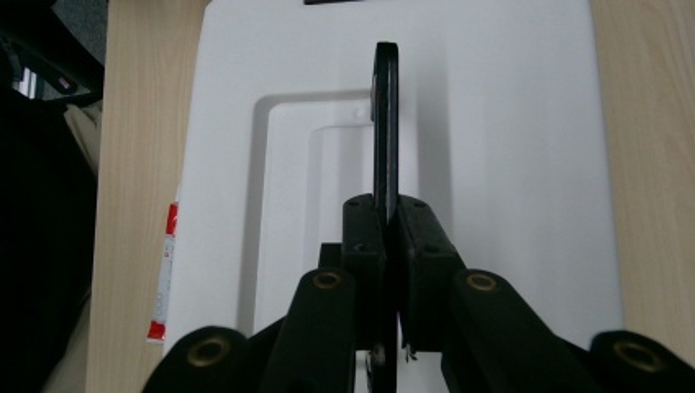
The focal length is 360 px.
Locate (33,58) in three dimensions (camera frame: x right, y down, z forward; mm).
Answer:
(-949, -424, 1073)

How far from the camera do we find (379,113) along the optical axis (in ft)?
0.334

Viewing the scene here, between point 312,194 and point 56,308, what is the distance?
39.2 cm

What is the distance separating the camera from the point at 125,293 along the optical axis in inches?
12.35

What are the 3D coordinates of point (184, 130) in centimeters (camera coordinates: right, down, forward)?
(-14.9, -6.2, 32.6)

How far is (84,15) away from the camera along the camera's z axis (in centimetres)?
112.2

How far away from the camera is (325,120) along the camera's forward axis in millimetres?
163

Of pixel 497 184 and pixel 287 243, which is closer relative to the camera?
pixel 497 184

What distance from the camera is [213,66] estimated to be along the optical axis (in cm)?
17.2

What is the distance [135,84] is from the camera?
0.338 meters

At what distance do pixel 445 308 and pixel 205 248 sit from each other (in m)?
0.110

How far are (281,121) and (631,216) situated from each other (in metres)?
0.277

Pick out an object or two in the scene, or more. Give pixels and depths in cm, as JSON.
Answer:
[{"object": "upright black handle", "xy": [387, 123], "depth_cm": 10.0}]

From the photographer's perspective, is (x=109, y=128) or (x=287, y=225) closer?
(x=287, y=225)

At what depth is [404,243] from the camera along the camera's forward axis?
3.27 inches

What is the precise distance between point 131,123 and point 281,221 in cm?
26.0

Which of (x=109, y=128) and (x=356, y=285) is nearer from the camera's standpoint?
(x=356, y=285)

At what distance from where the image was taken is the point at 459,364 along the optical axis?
0.067 metres
